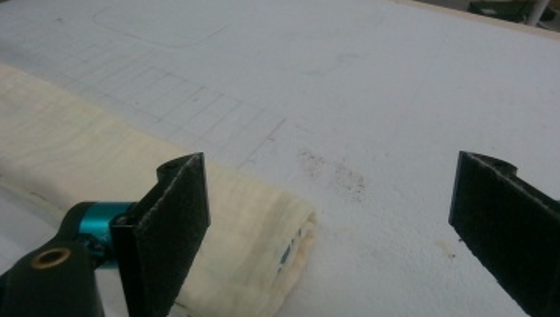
- Estimate, in the real 3D scene, the distance from the spot at (278, 39) to the spot at (427, 42). Give it in metres.
- The distance is about 0.149 metres.
- What's the camera's distance to the spot at (278, 39)? Give it in metres.
- Maybe 0.335 metres.
- the spot at (427, 42) or the spot at (450, 272) nearer to camera
- It looks like the spot at (450, 272) is nearer.
- How far does the camera sit from the spot at (545, 300)? Give it in metres.
- The spot at (545, 300) sits about 0.065 metres away.
- For this image, determine the depth of the spot at (283, 261). Give it in metres.
- About 0.148 metres from the camera.
- farther from camera: the spot at (311, 221) than the spot at (514, 39)? Reply YES or NO.
- NO
- Next, the distance between the spot at (450, 272) and the spot at (283, 261). Give it in metres.
- Estimated: 0.085 metres.
